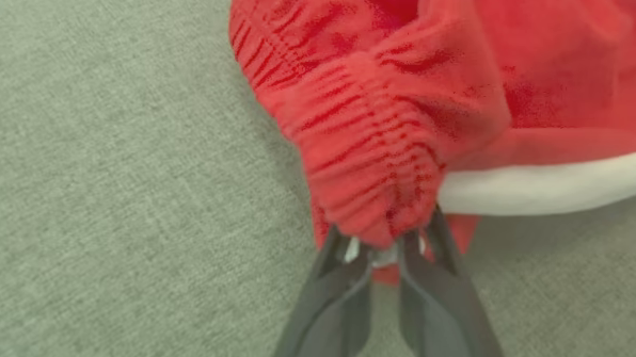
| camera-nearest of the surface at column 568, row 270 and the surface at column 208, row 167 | surface at column 568, row 270 |
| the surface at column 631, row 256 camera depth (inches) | 5.4 |
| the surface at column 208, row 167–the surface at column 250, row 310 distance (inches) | 1.9 |
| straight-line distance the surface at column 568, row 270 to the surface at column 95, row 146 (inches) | 5.7 |
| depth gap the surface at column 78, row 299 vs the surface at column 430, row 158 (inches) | 1.9 |
